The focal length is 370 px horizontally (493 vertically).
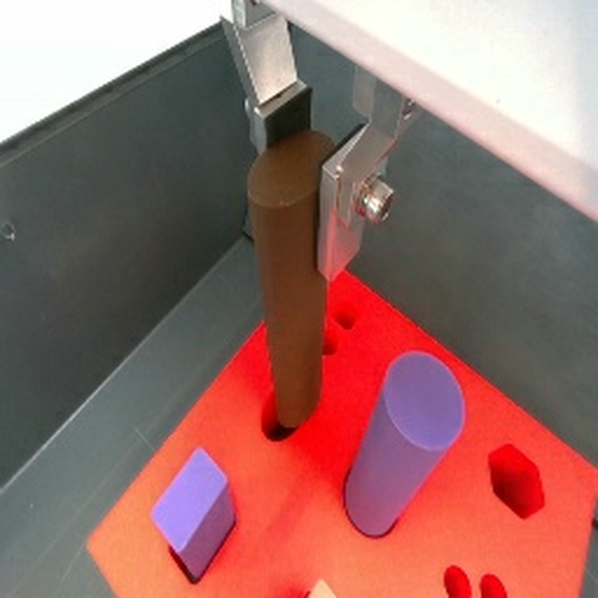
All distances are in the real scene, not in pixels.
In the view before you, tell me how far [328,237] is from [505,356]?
0.23 meters

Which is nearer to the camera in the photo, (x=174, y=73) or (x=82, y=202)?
(x=82, y=202)

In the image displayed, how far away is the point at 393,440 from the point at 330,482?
0.311 ft

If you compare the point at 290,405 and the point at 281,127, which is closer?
the point at 281,127

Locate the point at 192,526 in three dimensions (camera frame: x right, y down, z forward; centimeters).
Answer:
(-4.6, 7.9, 16.6)

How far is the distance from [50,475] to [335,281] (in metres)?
0.24

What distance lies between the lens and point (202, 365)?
0.32 meters

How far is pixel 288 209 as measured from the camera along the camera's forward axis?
0.379 feet

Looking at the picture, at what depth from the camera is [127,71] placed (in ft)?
0.86

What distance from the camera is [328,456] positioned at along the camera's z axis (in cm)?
23.5

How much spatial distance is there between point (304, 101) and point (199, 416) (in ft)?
0.57

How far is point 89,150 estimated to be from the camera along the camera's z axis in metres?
0.25

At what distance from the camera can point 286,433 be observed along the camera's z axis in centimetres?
28.1

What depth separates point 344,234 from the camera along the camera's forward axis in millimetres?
125

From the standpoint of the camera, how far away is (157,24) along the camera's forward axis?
31.0cm

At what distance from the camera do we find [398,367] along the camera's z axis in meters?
0.15

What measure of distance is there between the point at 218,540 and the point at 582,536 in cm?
21.7

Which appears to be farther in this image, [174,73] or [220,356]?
[220,356]

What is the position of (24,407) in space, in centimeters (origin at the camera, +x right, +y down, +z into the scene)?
(-19.4, 5.9, 26.2)

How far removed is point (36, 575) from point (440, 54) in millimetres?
313

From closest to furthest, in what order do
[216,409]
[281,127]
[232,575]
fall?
[281,127], [232,575], [216,409]

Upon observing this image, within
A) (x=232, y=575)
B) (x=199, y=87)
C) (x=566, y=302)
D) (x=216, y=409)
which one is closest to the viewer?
(x=232, y=575)

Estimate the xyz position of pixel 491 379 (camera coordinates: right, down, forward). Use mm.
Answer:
(161, 49, 292)
